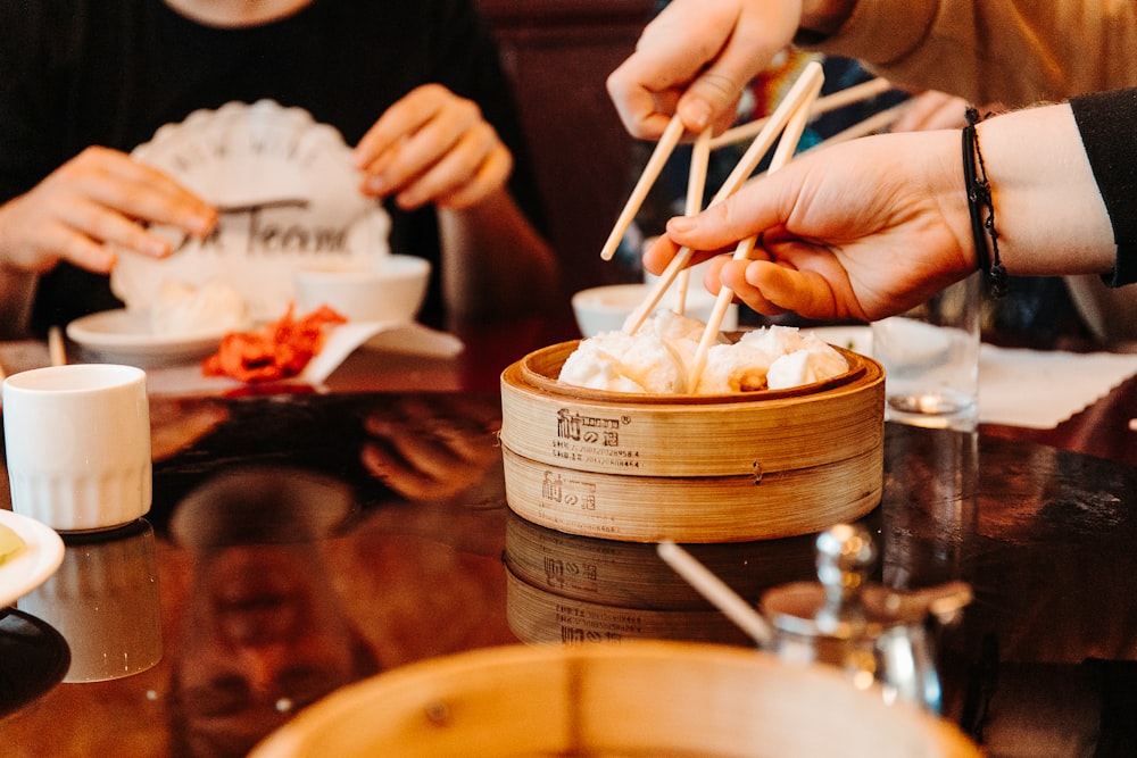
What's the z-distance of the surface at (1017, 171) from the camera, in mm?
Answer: It's 836 mm away.
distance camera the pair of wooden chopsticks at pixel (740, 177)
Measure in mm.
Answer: Depth: 874 mm.
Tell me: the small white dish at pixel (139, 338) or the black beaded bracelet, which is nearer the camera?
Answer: The black beaded bracelet.
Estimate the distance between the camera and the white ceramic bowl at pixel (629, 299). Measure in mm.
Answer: Roughly 1242 mm.
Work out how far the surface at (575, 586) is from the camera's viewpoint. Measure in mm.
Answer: It's about 737 mm away.
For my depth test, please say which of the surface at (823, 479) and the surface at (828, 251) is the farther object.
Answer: The surface at (828, 251), by depth.
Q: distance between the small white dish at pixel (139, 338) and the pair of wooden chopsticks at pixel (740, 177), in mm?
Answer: Straight line: 462 mm.
